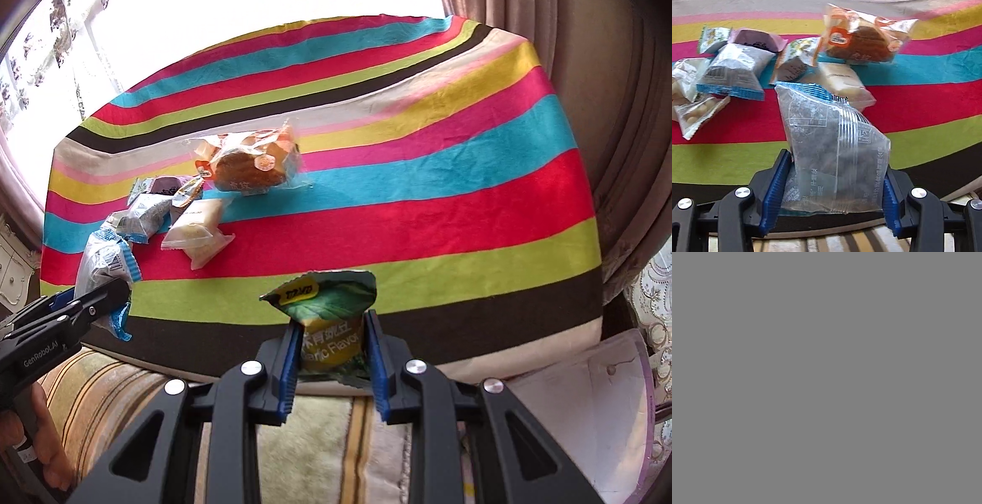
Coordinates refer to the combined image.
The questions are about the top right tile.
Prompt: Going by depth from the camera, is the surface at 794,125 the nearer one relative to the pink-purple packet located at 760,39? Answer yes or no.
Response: Yes

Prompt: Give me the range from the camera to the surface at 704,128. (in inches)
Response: Estimated at 7 inches.

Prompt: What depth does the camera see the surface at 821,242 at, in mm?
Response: The surface at 821,242 sits about 155 millimetres away.

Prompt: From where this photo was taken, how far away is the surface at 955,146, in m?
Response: The surface at 955,146 sits about 0.22 metres away.

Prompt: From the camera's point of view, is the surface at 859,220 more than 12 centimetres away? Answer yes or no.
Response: Yes

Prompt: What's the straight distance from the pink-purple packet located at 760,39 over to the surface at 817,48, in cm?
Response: Somewhere around 8 centimetres.

